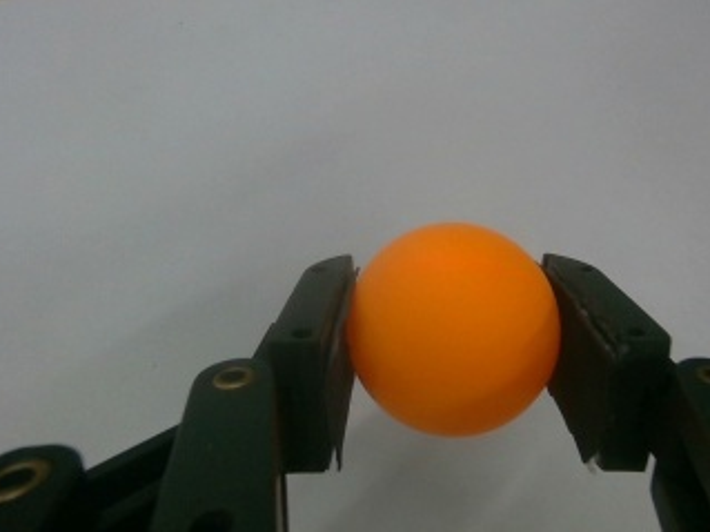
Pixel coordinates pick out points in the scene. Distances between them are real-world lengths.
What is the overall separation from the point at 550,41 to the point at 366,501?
0.244 m

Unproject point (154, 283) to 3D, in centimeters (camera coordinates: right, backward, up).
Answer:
(-6.5, -16.6, -0.6)

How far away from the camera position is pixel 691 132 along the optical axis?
0.222m

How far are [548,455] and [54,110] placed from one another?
22.3cm

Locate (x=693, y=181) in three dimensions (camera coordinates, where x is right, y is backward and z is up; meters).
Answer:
(0.154, -0.205, 0.039)

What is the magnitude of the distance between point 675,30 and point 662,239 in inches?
6.48

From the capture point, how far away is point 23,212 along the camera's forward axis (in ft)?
0.584

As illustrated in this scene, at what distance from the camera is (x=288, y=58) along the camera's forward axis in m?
0.229

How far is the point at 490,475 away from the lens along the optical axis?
0.457 ft

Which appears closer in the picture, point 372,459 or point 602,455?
point 602,455

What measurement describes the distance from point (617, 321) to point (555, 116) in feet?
0.611

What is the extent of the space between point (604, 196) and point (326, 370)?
17.7cm

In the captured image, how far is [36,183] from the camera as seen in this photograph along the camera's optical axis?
18.4 cm

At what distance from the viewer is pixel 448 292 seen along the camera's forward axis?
0.227 ft

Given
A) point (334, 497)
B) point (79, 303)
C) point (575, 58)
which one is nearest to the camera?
point (334, 497)

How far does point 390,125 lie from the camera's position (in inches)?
8.30

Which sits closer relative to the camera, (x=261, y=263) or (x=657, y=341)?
(x=657, y=341)

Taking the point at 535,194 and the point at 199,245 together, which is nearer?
the point at 199,245

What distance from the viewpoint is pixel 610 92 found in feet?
0.764

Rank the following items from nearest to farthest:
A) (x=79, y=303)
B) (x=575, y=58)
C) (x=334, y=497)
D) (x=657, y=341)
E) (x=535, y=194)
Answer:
(x=657, y=341) < (x=334, y=497) < (x=79, y=303) < (x=535, y=194) < (x=575, y=58)

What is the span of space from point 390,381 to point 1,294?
0.479ft

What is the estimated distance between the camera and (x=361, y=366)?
7.8 centimetres

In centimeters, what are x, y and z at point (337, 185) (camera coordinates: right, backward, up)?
(-0.6, -19.2, 3.2)
